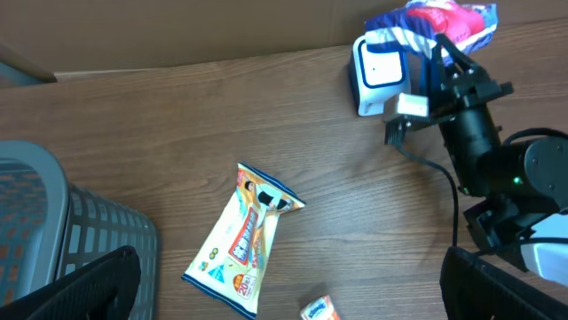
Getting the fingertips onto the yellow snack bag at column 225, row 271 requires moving 9.5 cm left, 28.9 cm down and 26.4 cm forward.
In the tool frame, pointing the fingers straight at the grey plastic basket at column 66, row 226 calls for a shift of 19.2 cm left and 9.0 cm down.
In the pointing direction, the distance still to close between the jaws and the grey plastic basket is 12.8 cm.
